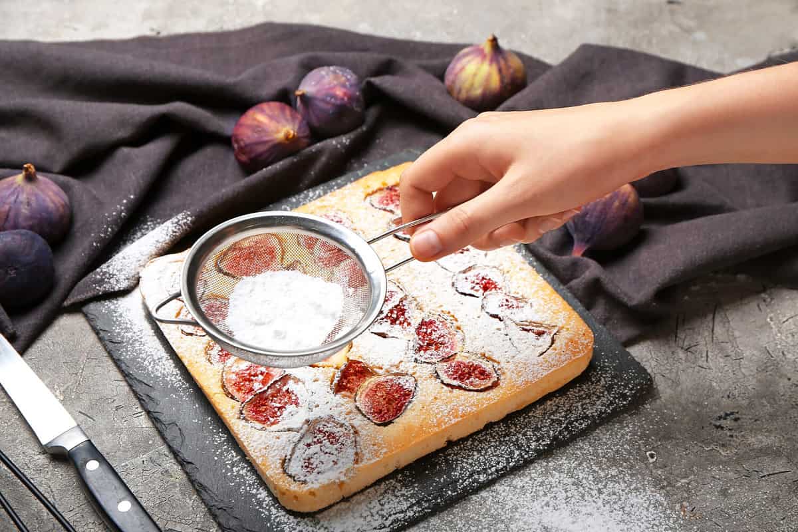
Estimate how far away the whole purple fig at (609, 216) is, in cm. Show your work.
Opposite edges: (572, 241), (642, 204)
Real size: about 5.3 cm
Apparent size = sqrt((642 - 572)^2 + (241 - 204)^2) = 79 px
Focal length: about 1920 px
Depth = focal length * real size / apparent size = 1920 * 5.3 / 79 = 128.8 cm
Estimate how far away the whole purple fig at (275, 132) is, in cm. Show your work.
Opposite edges: (233, 154), (306, 122)
Real size: about 5.5 cm
Apparent size = sqrt((306 - 233)^2 + (154 - 122)^2) = 80 px
Depth = focal length * real size / apparent size = 1920 * 5.5 / 80 = 132.0 cm
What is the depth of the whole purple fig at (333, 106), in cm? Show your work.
Opposite edges: (328, 65), (328, 137)
Real size: about 5.1 cm
Apparent size = 137 - 65 = 72 px
Depth = focal length * real size / apparent size = 1920 * 5.1 / 72 = 136.0 cm
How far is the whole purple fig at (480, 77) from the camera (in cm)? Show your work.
Opposite edges: (453, 98), (516, 53)
Real size: about 5.6 cm
Apparent size = sqrt((516 - 453)^2 + (98 - 53)^2) = 77 px
Depth = focal length * real size / apparent size = 1920 * 5.6 / 77 = 139.6 cm
